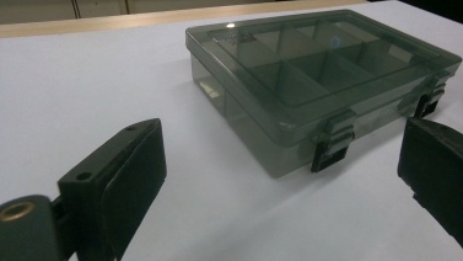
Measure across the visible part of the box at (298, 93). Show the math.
Physical size ≈ 19.2 cm
Edge pixels: (211, 103), (449, 78)
Size in pixels = √((449 - 211)² + (103 - 78)²) = 239 px
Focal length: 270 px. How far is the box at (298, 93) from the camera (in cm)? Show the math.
Distance from the camera = focal length · physical size / size in pixels = 270 · 19.2 / 239 = 21.7 cm
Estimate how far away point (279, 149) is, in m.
0.145
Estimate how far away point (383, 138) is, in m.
0.205
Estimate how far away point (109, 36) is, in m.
0.285
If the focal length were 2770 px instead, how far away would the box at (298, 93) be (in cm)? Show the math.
Distance from the camera = focal length · physical size / size in pixels = 2770 · 19.2 / 239 = 222.5 cm
